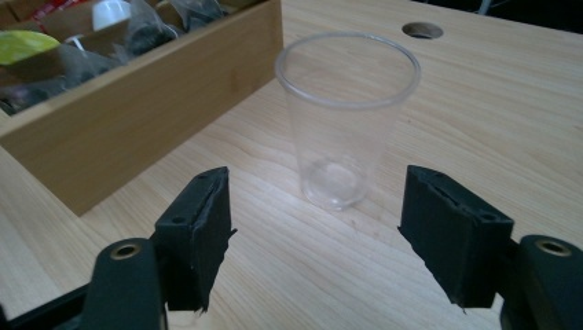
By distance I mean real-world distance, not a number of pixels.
how far apart pixel 149,301 and pixel 246,79
10 inches
Depth comparison between pixel 149,301 and pixel 14,132: which is farther?
Pixel 14,132
Distance between pixel 87,52 and pixel 14,132 please
3 inches
Roughly how much farther back than pixel 87,52 is pixel 343,28?
7 inches
Give me the depth of pixel 19,198.
9 inches
